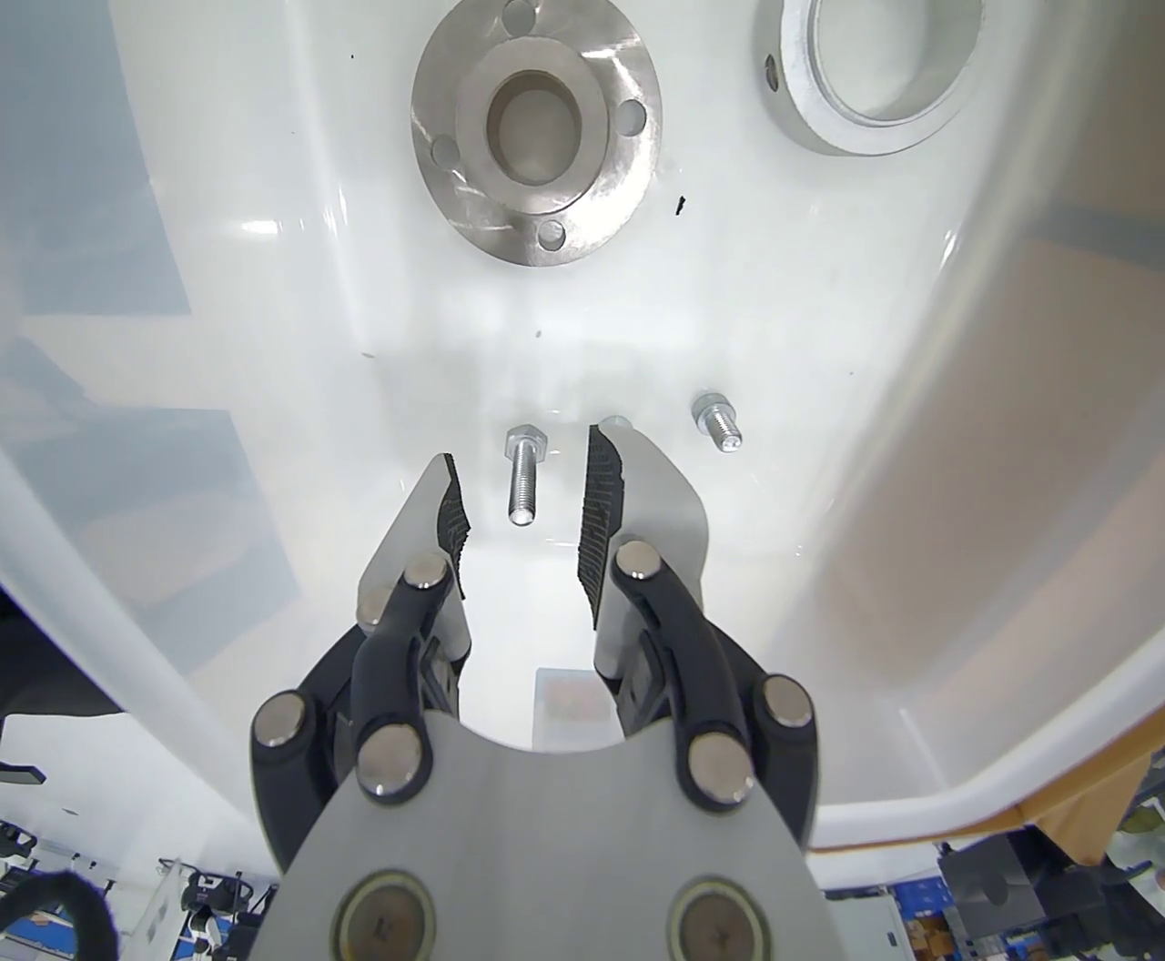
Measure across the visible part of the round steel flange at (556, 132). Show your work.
Actual size ≈ 5.5 cm
Edges: (413, 132), (660, 132)
Apparent size = 660 - 413 = 247 px
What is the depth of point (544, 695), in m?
0.140
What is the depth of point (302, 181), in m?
0.109
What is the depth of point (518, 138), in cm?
8.7
